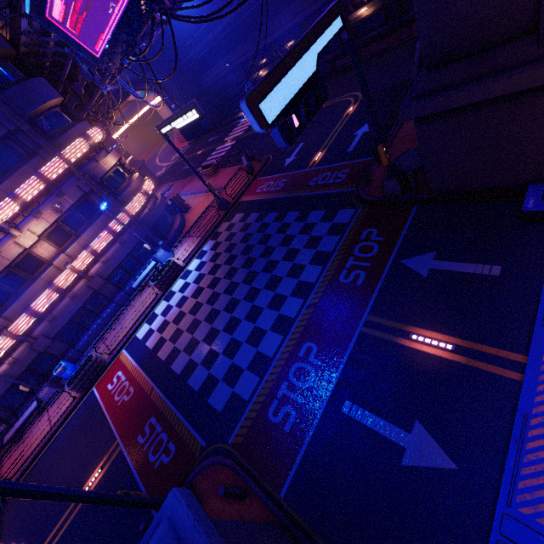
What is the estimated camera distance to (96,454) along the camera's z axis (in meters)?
12.8

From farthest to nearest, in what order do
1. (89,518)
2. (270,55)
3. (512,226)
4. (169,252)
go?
(270,55), (169,252), (89,518), (512,226)

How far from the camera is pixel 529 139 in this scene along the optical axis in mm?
8031

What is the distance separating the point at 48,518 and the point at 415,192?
70.1 feet

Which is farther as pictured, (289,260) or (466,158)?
(289,260)

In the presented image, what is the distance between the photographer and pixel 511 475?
5.60 m

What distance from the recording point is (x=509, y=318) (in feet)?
24.1

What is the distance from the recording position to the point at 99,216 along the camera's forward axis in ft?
63.8

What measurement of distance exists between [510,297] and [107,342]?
21.7m

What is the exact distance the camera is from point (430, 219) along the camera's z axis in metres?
10.7

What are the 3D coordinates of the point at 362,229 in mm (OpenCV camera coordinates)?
(4142, -1964, 12445)

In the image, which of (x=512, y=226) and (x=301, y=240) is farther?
(x=301, y=240)

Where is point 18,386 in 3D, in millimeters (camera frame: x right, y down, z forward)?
(-16718, 7533, 17922)

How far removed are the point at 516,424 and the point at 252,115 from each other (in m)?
9.25

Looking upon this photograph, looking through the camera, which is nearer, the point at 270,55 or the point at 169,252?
the point at 169,252

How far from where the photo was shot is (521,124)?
309 inches

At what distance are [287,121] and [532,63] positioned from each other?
6129 mm

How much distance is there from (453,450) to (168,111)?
59331mm

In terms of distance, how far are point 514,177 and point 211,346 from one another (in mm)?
13534

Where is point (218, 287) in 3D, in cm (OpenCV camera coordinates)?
(-316, 92, 1593)

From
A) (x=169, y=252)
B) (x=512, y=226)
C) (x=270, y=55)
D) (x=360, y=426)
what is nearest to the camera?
(x=360, y=426)

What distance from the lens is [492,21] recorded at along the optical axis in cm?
683

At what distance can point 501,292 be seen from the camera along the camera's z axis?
25.6ft
